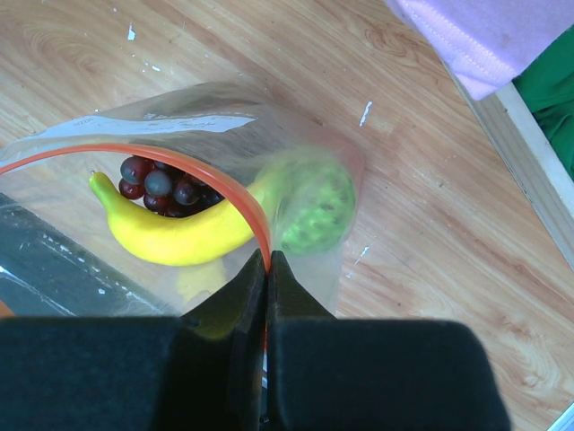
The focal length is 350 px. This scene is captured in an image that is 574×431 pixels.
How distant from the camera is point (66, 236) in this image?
0.391m

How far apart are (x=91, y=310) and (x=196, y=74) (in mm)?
292

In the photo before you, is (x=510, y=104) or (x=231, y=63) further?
(x=231, y=63)

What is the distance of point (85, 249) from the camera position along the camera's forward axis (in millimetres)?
392

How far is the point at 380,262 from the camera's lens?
1.234 feet

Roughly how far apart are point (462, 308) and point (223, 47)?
1.229ft

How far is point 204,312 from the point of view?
8.1 centimetres

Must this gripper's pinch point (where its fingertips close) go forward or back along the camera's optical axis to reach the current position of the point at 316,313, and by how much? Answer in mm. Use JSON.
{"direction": "back", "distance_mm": 68}

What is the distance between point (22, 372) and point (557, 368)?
0.506 metres

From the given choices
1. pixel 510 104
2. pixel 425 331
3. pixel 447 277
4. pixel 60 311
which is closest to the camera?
pixel 425 331

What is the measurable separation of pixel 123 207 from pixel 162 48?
0.641 ft

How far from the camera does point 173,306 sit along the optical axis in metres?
0.395

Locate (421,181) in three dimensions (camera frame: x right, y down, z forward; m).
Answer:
(0.142, -0.032, 0.361)

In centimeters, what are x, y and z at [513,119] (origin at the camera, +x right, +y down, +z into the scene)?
(19.7, -8.0, 29.6)

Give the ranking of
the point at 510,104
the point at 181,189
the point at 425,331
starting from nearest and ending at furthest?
the point at 425,331
the point at 181,189
the point at 510,104

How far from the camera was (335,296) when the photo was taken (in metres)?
0.381

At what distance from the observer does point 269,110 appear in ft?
1.159

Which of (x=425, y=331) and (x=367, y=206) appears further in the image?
(x=367, y=206)

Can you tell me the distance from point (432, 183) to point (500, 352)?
206 mm

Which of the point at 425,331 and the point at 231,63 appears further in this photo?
the point at 231,63

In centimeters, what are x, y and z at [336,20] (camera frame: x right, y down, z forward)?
(5.2, -19.0, 34.1)

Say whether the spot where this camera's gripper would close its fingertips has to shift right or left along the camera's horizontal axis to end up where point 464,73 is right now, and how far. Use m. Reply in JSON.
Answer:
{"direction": "right", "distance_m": 0.090}

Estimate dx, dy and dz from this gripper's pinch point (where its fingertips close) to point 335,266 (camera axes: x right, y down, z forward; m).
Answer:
(0.062, 0.037, 0.227)

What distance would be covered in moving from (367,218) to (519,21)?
0.254 m

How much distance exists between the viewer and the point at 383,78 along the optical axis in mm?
347

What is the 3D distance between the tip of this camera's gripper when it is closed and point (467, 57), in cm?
12.6

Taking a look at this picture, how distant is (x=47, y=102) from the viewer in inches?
14.55
